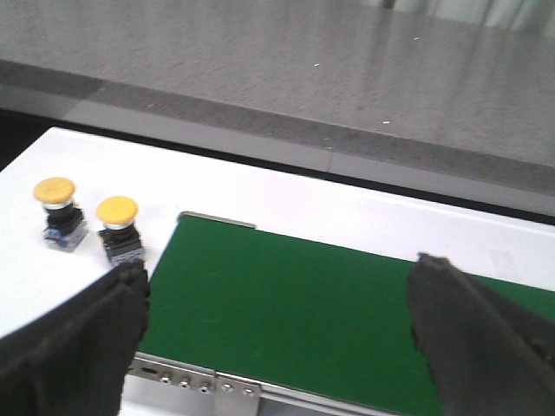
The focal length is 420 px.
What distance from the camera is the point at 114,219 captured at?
0.405 meters

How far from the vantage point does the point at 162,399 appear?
14.11 inches

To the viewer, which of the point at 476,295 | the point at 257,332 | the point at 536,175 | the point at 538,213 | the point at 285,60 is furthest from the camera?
the point at 285,60

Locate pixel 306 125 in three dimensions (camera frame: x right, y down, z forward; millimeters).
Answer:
(38, -85, 566)

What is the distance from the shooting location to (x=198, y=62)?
0.647 m

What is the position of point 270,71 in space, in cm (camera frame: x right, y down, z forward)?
(-1.1, -18.1, 65.8)

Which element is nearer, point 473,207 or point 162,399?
point 162,399

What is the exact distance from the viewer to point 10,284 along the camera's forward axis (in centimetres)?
42.0

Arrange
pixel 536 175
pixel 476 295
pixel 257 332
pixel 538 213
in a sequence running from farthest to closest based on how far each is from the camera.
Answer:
pixel 538 213 > pixel 536 175 > pixel 257 332 > pixel 476 295

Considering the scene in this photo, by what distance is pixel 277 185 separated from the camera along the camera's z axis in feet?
1.951

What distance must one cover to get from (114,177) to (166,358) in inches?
12.53

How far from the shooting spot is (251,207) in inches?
21.75

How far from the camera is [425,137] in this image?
55.8 centimetres

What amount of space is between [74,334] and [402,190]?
585 mm

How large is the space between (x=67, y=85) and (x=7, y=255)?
0.258m

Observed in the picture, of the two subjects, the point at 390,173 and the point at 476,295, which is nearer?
the point at 476,295

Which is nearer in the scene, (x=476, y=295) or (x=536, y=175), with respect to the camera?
(x=476, y=295)

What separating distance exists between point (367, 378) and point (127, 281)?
272 mm

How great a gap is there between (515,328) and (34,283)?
0.454m

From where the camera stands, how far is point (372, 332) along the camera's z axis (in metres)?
0.352

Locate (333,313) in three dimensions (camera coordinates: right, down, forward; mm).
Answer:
(47, 106, 362)

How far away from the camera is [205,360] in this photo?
0.316 metres

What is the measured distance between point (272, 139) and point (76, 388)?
1.731ft
